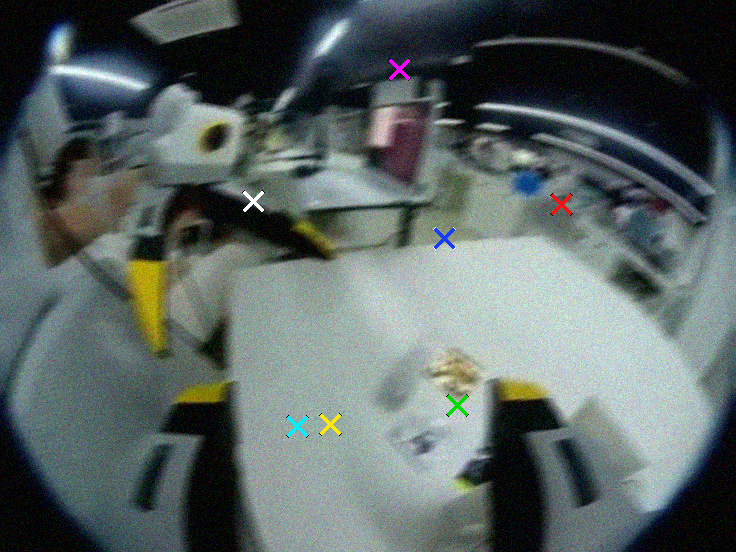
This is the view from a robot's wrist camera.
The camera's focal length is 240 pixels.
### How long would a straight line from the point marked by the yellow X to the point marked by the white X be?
236 millimeters.

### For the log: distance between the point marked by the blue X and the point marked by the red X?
1355 millimeters.

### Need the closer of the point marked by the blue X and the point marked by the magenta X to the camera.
The point marked by the magenta X.

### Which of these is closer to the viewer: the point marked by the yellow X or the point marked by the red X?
The point marked by the yellow X.

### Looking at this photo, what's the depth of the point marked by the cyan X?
220 millimeters.

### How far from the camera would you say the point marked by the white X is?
195 millimeters.

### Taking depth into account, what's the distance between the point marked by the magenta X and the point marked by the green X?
644 millimeters.

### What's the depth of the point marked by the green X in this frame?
252 millimeters.

